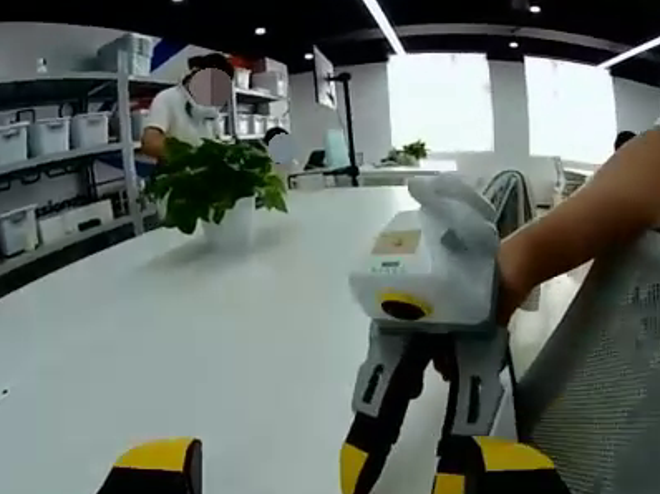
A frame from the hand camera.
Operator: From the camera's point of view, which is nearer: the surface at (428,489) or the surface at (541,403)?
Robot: surface at (428,489)
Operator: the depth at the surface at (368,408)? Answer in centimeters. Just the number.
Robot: 20.0
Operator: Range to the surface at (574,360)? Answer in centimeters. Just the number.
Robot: 23.3
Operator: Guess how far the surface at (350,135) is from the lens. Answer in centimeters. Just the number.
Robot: 219.1
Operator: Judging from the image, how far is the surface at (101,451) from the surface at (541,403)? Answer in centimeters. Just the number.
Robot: 40.5
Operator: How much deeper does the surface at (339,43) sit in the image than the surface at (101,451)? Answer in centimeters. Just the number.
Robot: 472.0
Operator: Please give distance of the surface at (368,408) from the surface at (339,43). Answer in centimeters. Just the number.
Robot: 582.1
